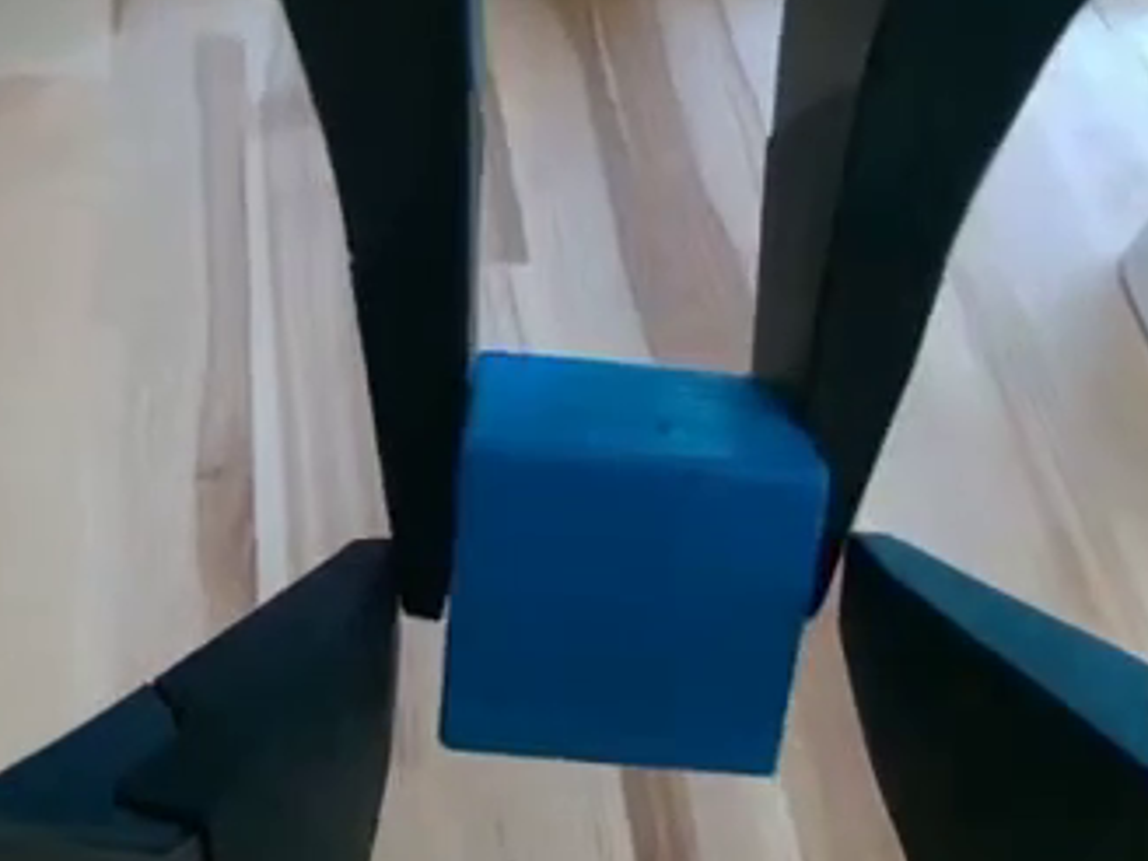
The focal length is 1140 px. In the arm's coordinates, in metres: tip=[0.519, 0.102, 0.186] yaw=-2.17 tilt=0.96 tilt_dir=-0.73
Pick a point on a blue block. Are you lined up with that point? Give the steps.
Blue block: pixel (642, 474)
Going straight down, the gripper lands at: (632, 581)
Error right in the image ≈ -0.003 m
Error up in the image ≈ 0.001 m
Image right, in the arm's axes = (cos(yaw), sin(yaw)) = (cos(-2.17), sin(-2.17)) = (-0.564, -0.826)
Image up, in the arm's axes = (-sin(yaw), cos(yaw)) = (0.826, -0.564)
Move = error right × image right + error up × image up = -0.003 × (-0.564, -0.826) + 0.001 × (0.826, -0.564) = (0.003, 0.002) m
Goal = tip + move = (0.519, 0.102) + (0.003, 0.002) = (0.522, 0.104) m
Length of the move = √(0.003² + 0.002²) = 0.004 m
Lined up (within 0.02 m)? 0.004 < 0.02, so yes
